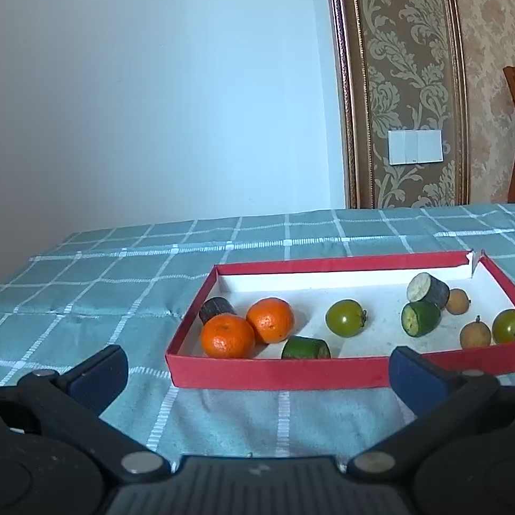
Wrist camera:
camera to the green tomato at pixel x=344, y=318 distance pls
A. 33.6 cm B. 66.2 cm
A.
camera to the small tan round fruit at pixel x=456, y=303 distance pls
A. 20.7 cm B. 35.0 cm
B.
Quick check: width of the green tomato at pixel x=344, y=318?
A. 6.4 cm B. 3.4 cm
B.
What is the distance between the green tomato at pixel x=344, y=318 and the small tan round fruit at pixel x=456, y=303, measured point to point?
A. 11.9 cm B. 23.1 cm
A.
